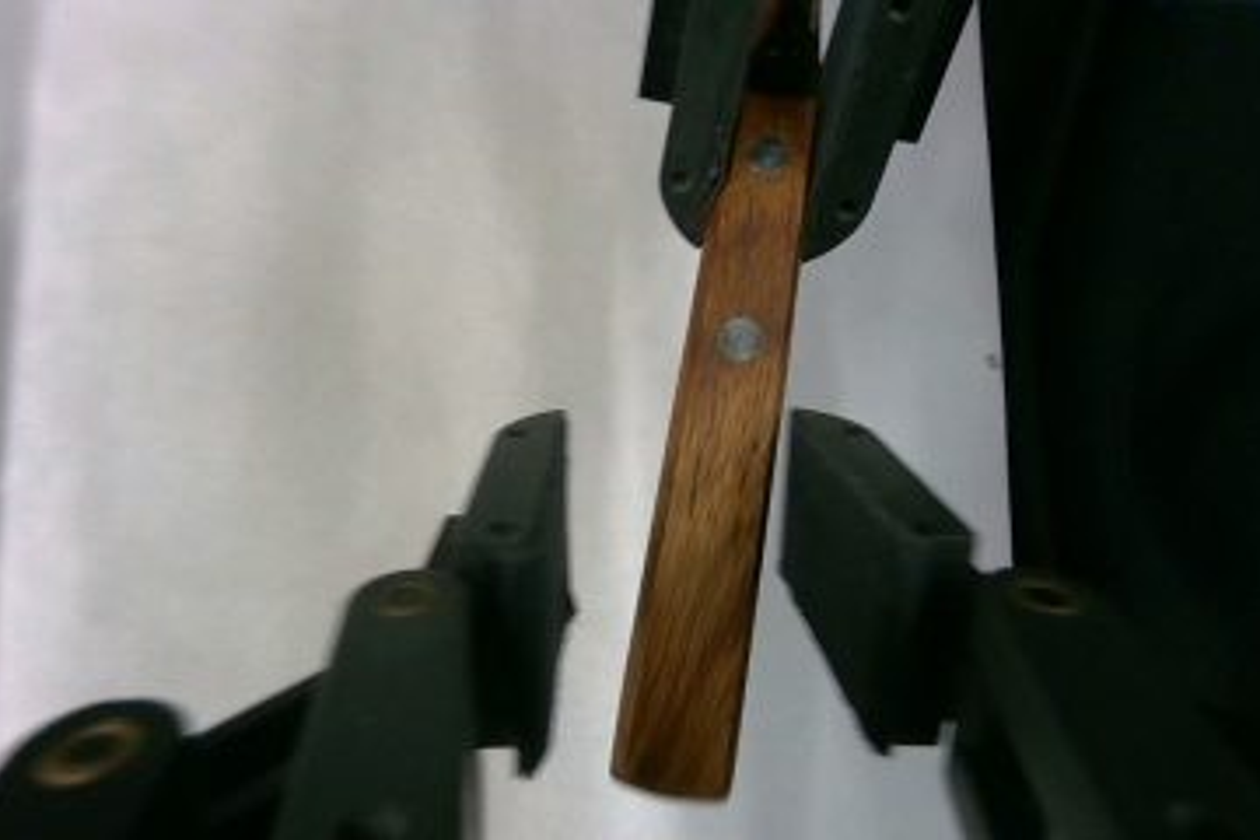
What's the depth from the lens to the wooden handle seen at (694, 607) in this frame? Approx. 9.8 cm
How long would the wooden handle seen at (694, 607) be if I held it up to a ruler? Approx. 9.6 cm
